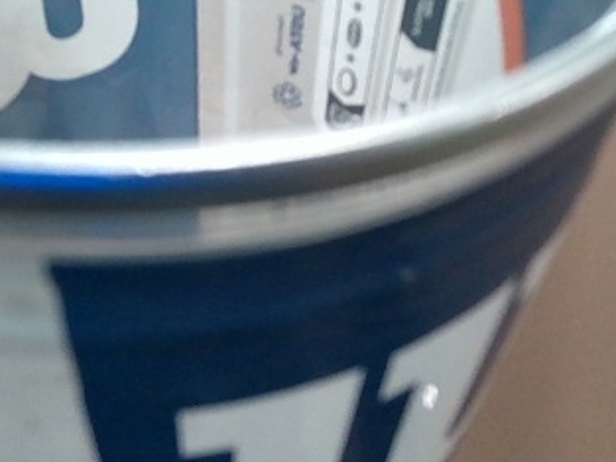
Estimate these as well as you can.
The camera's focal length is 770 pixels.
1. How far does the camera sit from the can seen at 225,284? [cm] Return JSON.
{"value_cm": 6.9}
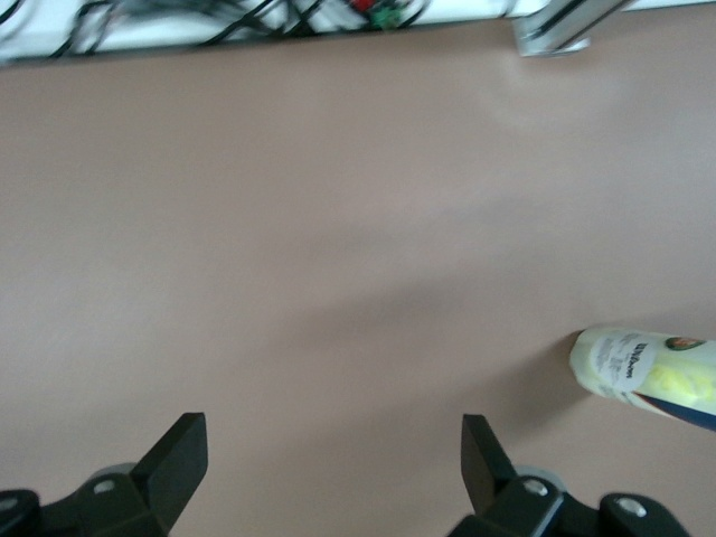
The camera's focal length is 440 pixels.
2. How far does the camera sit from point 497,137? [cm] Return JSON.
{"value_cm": 46.1}
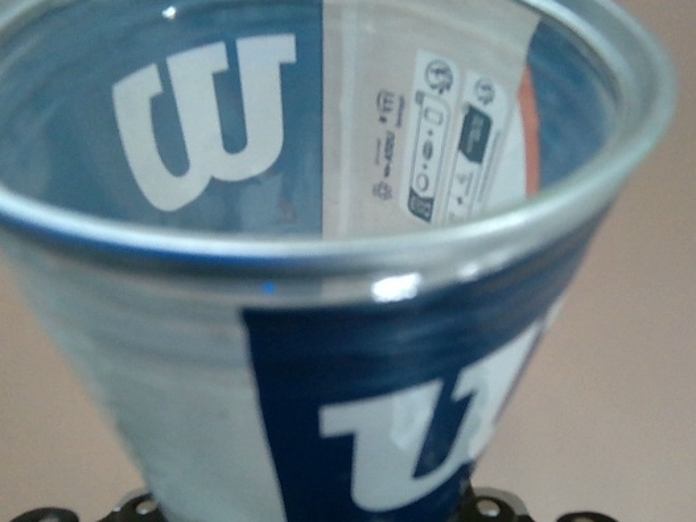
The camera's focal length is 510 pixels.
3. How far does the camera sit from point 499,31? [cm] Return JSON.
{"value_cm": 14.5}
